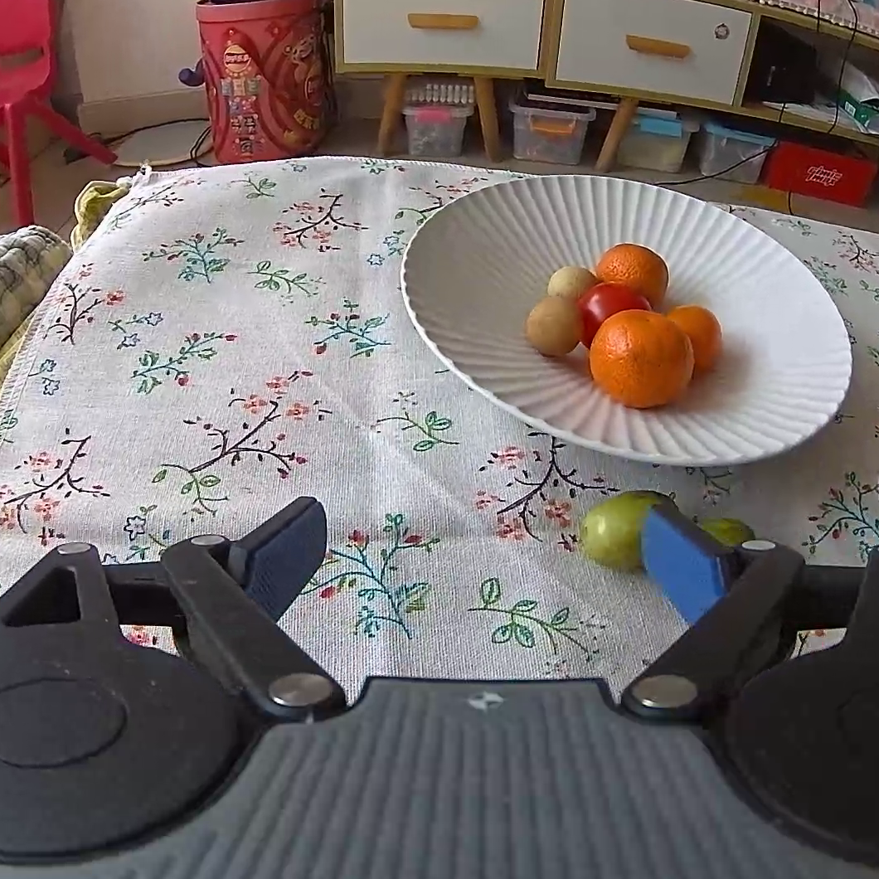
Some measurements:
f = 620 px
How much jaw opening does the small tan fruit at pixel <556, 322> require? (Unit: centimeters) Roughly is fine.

~2 centimeters.

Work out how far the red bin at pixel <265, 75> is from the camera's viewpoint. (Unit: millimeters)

~1014 millimeters.

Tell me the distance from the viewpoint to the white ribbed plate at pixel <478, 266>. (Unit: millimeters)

~294 millimeters.

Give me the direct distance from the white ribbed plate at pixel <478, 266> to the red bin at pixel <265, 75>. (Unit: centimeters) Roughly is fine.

~97 centimeters.

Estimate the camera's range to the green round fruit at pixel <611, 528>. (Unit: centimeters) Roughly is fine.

~20 centimeters.

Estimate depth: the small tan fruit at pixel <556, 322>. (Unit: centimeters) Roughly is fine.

~26 centimeters.

